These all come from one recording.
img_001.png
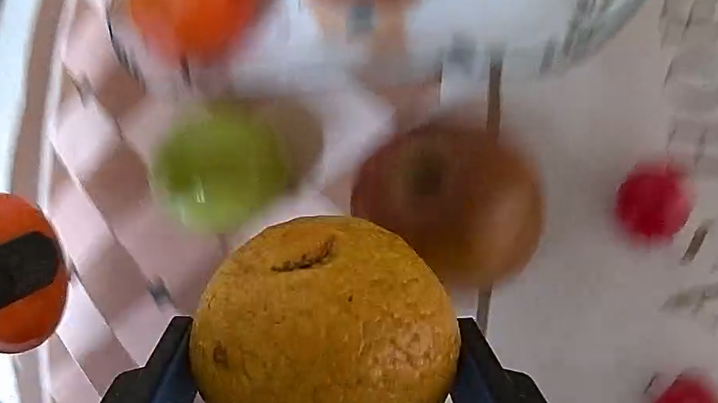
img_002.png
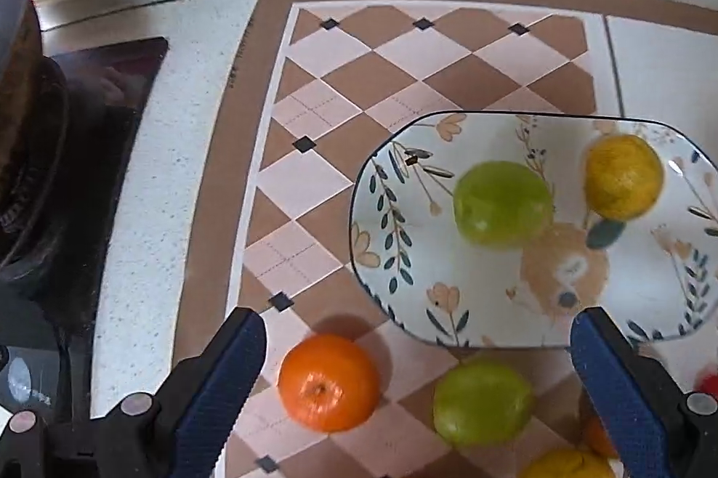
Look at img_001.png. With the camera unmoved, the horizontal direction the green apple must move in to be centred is right.
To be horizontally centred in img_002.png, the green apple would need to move left.
